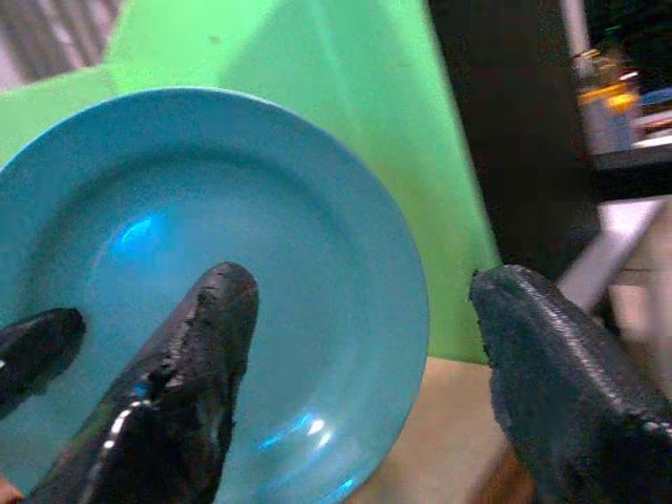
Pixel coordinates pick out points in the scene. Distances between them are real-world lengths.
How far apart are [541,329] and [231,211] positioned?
16.6cm

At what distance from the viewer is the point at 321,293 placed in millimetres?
219

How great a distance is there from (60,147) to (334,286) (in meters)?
0.14

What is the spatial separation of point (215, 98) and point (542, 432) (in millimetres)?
169

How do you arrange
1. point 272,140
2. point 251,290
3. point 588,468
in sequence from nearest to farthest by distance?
point 588,468 → point 251,290 → point 272,140

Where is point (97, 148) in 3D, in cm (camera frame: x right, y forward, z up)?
(-10.8, 19.1, 4.5)

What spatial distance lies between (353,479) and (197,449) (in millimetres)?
164

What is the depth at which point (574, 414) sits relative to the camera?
0.07 meters

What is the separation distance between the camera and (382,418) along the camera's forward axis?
209 mm

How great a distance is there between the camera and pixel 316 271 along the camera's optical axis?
0.22 metres

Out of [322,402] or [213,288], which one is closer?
[213,288]

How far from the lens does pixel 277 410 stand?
0.22 metres

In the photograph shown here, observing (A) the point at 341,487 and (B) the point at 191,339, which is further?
(A) the point at 341,487

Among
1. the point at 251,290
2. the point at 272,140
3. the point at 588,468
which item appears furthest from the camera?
the point at 272,140

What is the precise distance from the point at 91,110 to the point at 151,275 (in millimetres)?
81

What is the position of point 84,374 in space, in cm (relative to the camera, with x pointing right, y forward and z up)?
(-12.5, 21.0, -6.3)

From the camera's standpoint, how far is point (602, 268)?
1.651 ft

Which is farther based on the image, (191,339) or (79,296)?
(79,296)

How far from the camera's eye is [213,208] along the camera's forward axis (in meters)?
0.21

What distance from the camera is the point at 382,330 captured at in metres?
0.21

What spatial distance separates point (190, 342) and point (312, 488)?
0.17 m

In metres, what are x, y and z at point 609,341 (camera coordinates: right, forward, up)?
(0.044, 0.067, -0.015)

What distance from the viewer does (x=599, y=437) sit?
0.06 m
